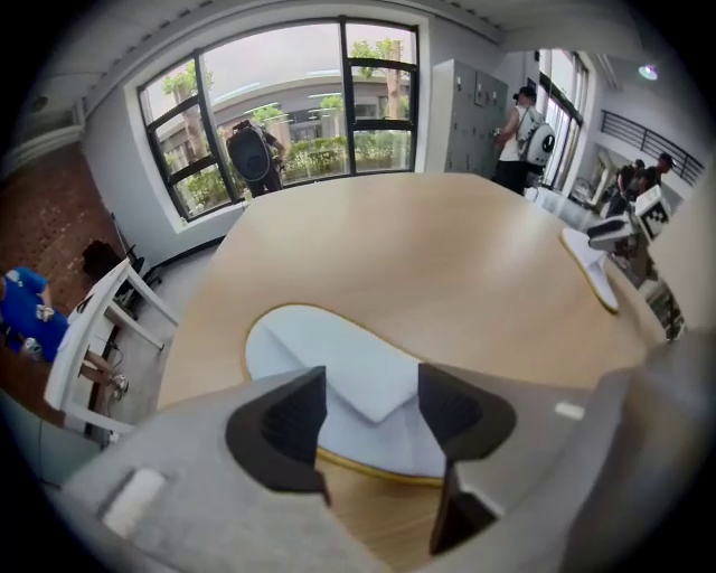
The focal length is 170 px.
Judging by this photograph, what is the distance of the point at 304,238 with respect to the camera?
0.976ft

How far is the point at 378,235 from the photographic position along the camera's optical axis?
0.944ft

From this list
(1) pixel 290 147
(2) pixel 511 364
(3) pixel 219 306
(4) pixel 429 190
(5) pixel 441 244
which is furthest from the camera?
(1) pixel 290 147

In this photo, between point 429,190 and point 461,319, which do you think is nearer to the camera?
point 461,319

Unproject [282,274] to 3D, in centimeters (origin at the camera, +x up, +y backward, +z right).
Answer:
(1.2, -23.1, -11.8)

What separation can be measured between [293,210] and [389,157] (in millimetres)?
2311

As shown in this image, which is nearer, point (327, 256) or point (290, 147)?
point (327, 256)

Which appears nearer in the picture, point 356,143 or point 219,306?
point 219,306

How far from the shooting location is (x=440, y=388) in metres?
0.073

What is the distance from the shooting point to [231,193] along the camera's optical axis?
1.639 m

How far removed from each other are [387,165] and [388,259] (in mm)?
2486

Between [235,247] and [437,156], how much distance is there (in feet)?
7.300

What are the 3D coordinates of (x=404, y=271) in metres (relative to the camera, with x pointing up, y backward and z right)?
(0.016, -0.221, 0.056)

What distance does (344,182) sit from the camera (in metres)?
0.550

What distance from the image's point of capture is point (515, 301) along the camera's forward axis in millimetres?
171

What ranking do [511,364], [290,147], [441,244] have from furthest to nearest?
[290,147]
[441,244]
[511,364]

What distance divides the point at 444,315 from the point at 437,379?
0.354 ft

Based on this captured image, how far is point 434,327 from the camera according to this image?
0.161m

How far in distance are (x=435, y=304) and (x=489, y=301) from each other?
0.235 ft

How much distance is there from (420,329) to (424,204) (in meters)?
0.345

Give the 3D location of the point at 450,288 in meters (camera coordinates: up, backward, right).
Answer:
(-0.006, -0.195, 0.109)

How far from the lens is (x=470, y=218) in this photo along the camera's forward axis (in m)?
0.328

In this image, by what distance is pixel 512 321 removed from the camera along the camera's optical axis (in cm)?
15.3
